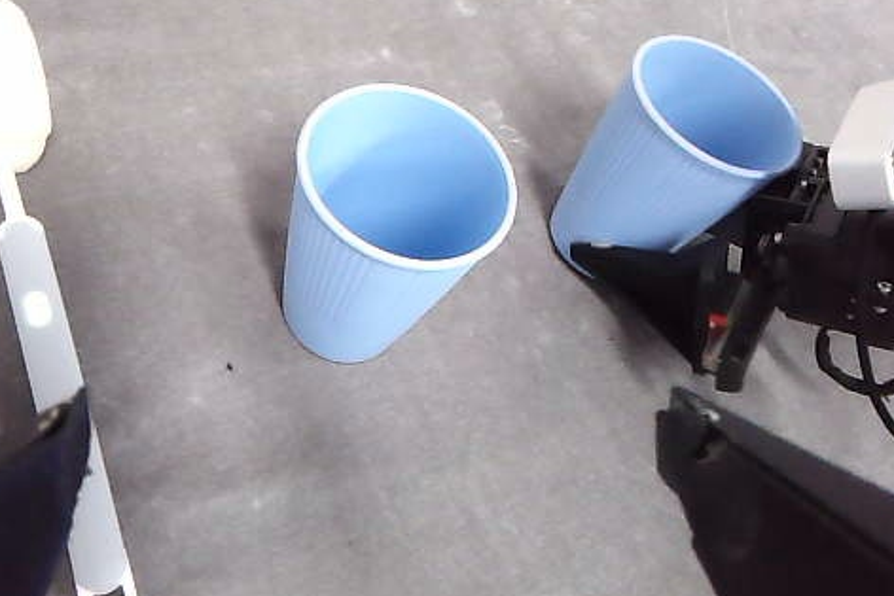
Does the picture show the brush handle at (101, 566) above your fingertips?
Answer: no
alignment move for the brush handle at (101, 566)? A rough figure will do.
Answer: left 4 inches / down 6 inches
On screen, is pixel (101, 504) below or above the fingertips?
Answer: below
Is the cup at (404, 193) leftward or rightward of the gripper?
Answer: right
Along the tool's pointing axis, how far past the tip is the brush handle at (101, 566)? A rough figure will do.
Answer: 5 inches
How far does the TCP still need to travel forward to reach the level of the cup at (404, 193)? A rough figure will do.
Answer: 10 inches
